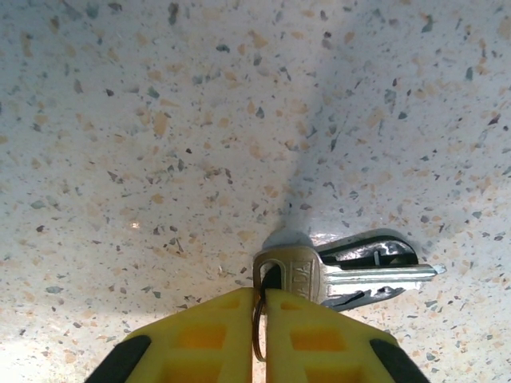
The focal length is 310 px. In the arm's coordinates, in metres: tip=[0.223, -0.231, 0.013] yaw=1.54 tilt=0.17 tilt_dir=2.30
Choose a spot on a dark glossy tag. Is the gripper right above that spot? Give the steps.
Dark glossy tag: at (369, 246)
Spot straight below the gripper: (258, 296)
Error right in the picture ~ 0.032 m
Error up in the picture ~ 0.017 m
Picture right, in the arm's axes = (cos(yaw), sin(yaw)) = (cos(1.54), sin(1.54)) = (0.031, 1.000)
Picture up, in the arm's axes = (-sin(yaw), cos(yaw)) = (-1.000, 0.031)
Move = error right * picture right + error up * picture up = 0.032 * (0.031, 1.000) + 0.017 * (-1.000, 0.031) = (-0.016, 0.033) m
Target = tip + move = (0.223, -0.231) + (-0.016, 0.033) = (0.207, -0.198) m
Distance to move = sqrt((-0.016)**2 + 0.033**2) = 0.037 m
Lined up (within 0.02 m)? 0.037 >= 0.02, so no
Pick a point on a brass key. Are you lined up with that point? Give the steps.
Brass key: at (297, 275)
Spot straight below the gripper: (258, 296)
Error right in the picture ~ 0.012 m
Error up in the picture ~ 0.008 m
Picture right, in the arm's axes = (cos(yaw), sin(yaw)) = (cos(1.54), sin(1.54)) = (0.031, 1.000)
Picture up, in the arm's axes = (-sin(yaw), cos(yaw)) = (-1.000, 0.031)
Move = error right * picture right + error up * picture up = 0.012 * (0.031, 1.000) + 0.008 * (-1.000, 0.031) = (-0.008, 0.012) m
Target = tip + move = (0.223, -0.231) + (-0.008, 0.012) = (0.215, -0.219) m
Distance to move = sqrt((-0.008)**2 + 0.012**2) = 0.014 m
Lined up (within 0.02 m)? 0.014 < 0.02, so yes
